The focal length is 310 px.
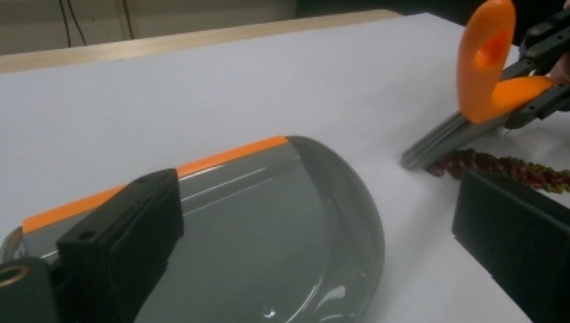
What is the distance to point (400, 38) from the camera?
0.492 metres

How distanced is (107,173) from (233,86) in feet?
0.503

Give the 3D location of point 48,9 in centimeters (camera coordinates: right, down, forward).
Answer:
(-81.8, -52.7, 105.6)

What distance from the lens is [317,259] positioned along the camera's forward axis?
0.576 ft

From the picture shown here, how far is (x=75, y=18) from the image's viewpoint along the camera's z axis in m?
1.118

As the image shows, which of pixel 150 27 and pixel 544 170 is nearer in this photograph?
pixel 544 170

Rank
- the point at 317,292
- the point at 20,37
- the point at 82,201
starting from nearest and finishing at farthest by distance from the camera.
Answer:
the point at 317,292 < the point at 82,201 < the point at 20,37

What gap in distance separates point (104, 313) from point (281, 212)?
0.467ft

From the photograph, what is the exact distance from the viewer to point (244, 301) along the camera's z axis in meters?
0.153

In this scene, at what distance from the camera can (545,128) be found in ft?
1.067

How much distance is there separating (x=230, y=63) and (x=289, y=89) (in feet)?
0.266

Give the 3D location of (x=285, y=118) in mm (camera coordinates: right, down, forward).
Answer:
(1, -39, 282)

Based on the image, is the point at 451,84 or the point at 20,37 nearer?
the point at 451,84

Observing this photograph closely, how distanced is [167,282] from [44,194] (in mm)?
105

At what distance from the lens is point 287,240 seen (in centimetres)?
18.2

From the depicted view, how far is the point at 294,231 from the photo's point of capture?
188 millimetres

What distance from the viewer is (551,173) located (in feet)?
0.863

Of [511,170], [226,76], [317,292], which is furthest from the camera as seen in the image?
[226,76]

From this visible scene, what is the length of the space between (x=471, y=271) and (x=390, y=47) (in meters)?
0.368

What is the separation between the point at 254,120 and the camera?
0.275 m

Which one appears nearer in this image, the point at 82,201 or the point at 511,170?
the point at 82,201

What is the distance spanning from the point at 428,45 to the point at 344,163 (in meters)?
0.390

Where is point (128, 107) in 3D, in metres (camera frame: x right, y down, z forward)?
(-0.137, -0.047, 0.268)
